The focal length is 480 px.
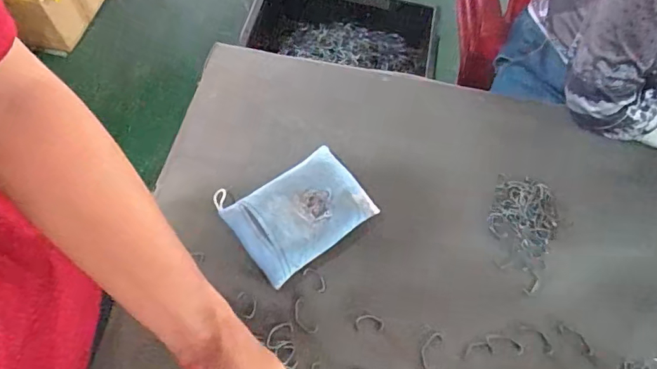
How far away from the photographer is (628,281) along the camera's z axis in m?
0.614

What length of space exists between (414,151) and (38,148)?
1.606ft

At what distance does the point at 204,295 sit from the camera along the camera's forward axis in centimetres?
34.4

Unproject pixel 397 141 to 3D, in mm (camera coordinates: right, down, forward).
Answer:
(102, -64, 701)

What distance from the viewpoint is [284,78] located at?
2.427ft

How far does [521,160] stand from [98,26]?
5.470ft

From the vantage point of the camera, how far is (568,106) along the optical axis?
2.389ft

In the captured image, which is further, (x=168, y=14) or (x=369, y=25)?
(x=168, y=14)

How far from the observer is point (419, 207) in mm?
645

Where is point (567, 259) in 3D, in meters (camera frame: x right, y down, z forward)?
(0.318, 0.100, 0.631)

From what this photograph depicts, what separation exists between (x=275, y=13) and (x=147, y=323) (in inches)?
32.34

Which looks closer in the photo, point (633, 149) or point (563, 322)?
point (563, 322)

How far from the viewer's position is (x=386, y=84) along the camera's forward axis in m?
0.742

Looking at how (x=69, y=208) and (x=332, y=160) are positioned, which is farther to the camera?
(x=332, y=160)

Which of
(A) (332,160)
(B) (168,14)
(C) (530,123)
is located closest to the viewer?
(A) (332,160)

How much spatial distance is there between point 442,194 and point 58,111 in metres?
0.480

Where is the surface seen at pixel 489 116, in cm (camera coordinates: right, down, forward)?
(24.3, -10.2, 71.7)

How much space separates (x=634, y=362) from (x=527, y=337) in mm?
129

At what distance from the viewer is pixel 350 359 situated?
0.553 metres

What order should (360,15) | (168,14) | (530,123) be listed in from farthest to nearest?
(168,14) → (360,15) → (530,123)

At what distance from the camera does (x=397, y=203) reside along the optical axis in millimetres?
645

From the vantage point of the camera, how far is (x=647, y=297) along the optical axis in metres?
0.603

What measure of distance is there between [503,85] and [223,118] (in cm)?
53.6
